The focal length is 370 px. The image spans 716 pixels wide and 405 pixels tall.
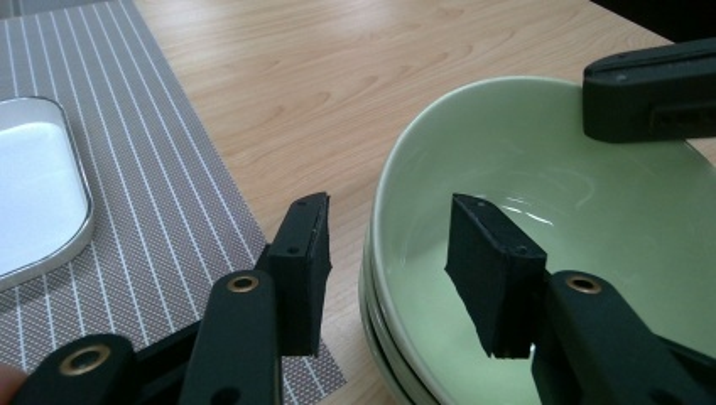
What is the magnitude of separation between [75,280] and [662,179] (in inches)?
10.91

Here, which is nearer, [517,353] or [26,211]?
[517,353]

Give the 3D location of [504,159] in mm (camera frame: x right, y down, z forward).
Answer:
(63, -18, 156)

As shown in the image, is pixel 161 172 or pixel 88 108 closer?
pixel 161 172

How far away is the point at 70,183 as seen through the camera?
237mm

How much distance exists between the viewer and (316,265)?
8.0cm

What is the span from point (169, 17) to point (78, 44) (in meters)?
0.087

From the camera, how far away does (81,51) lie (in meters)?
0.329

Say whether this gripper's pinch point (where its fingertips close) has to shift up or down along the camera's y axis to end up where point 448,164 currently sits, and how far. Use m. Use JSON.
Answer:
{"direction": "up", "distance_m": 0.022}

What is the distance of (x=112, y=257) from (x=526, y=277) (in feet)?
0.729

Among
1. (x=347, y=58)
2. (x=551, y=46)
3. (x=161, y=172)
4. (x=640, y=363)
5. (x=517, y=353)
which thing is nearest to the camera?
(x=640, y=363)

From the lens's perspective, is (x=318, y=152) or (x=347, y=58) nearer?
(x=318, y=152)

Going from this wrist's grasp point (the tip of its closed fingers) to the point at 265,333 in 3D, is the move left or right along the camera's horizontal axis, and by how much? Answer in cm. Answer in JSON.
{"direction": "left", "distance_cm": 2.5}

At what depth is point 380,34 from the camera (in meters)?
0.374

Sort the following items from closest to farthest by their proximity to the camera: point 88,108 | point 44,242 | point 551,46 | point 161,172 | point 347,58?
point 44,242 → point 161,172 → point 88,108 → point 347,58 → point 551,46

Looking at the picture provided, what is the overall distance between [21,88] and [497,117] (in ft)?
1.195

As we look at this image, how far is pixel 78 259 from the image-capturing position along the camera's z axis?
207 mm

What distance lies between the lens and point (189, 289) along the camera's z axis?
20.0 cm

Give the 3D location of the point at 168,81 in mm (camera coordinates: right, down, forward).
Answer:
(-160, -102, 308)

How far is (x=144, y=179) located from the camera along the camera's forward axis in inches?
9.61

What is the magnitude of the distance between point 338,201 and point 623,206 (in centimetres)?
15.3

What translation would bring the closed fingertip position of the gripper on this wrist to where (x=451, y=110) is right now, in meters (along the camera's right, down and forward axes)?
(0.022, -0.038, 0.012)

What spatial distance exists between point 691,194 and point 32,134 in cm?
37.2

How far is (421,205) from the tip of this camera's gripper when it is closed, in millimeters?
44

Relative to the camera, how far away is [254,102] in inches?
11.78

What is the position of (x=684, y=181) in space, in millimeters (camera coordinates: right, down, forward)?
(111, -7, 123)

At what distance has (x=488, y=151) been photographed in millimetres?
150
